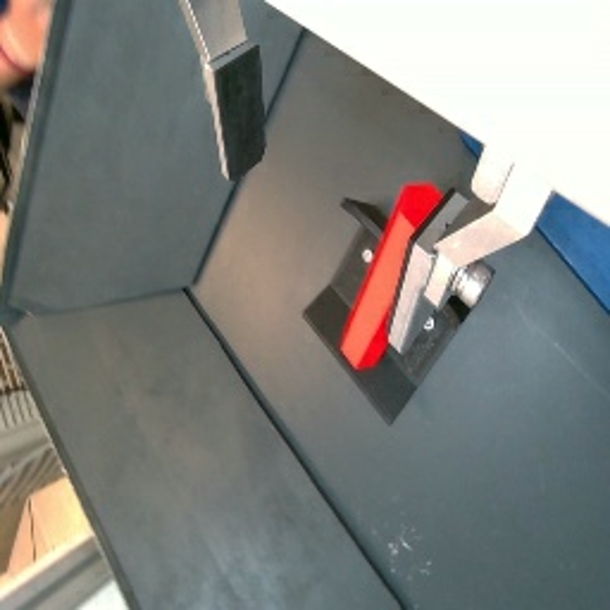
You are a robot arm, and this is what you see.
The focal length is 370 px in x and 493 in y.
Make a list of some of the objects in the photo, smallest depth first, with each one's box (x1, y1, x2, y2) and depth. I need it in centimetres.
- red plastic block: [341, 183, 443, 369]; 32.4 cm
- black plastic holder: [305, 200, 469, 424]; 35.9 cm

